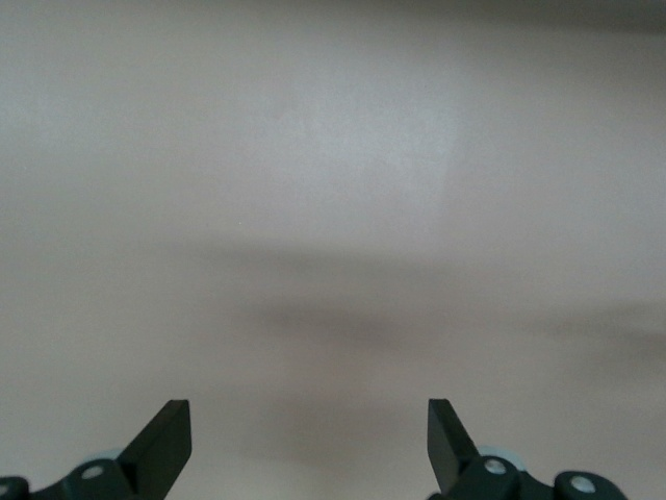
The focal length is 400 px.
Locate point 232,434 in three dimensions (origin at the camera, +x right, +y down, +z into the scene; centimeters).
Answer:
(-15.7, 27.3, 60.7)

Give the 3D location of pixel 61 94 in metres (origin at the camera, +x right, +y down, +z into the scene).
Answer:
(-0.361, -0.211, 0.526)

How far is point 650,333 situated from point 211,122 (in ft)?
2.214

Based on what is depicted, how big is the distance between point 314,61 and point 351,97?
0.209 ft

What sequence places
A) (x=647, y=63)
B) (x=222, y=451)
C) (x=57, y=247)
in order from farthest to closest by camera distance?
(x=222, y=451) → (x=57, y=247) → (x=647, y=63)

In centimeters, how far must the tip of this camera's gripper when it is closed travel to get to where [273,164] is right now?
42.0

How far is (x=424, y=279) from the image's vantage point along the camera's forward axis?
1.833 ft

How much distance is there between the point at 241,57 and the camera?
51.2cm

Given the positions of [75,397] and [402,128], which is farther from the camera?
[75,397]

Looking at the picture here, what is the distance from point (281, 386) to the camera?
0.594 metres

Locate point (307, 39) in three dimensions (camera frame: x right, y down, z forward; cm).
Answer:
(-3.6, -27.2, 50.6)

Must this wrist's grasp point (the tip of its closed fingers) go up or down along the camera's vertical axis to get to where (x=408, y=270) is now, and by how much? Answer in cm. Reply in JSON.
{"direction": "up", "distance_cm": 4.1}

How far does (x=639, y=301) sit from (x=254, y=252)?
54.2cm

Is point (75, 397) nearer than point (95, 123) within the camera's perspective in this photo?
No

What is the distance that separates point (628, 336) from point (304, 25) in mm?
612

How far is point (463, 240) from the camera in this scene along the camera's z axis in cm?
54.7

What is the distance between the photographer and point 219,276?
0.567m

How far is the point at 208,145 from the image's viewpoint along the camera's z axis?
0.533 m

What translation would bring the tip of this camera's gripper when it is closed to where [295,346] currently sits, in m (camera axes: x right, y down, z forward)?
(-0.049, 0.070, 0.418)

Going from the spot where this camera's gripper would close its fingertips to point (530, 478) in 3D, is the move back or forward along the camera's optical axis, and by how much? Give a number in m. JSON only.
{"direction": "back", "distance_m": 0.057}

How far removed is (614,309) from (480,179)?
26.9 cm

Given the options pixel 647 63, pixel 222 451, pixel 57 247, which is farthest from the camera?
pixel 222 451

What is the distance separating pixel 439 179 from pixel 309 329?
0.898 feet

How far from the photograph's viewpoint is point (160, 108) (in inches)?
20.71

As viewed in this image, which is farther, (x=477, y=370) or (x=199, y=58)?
(x=477, y=370)

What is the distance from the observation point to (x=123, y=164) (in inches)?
21.29

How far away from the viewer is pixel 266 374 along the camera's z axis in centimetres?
59.1
